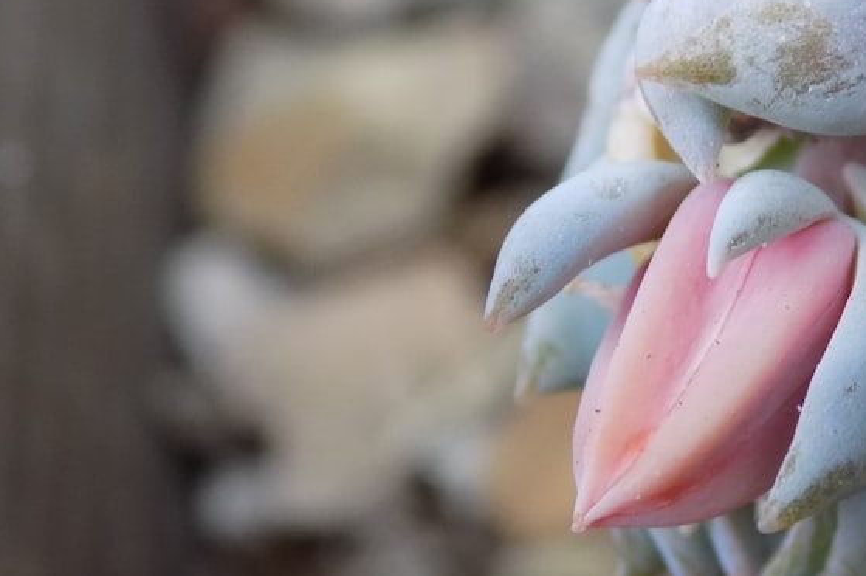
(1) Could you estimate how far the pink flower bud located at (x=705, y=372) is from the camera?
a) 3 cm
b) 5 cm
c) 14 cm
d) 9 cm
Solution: d
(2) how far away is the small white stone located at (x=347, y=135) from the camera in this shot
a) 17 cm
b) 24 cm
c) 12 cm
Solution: a
